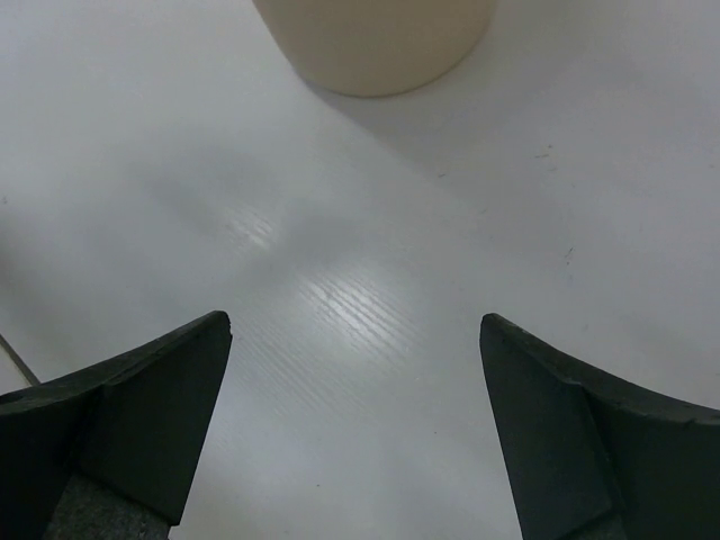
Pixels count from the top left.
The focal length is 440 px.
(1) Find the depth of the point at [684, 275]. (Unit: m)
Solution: 0.303 m
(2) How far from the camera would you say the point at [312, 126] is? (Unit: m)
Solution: 0.397 m
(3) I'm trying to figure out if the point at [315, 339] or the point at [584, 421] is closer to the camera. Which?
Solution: The point at [584, 421]
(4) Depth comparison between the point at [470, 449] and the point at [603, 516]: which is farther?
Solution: The point at [470, 449]
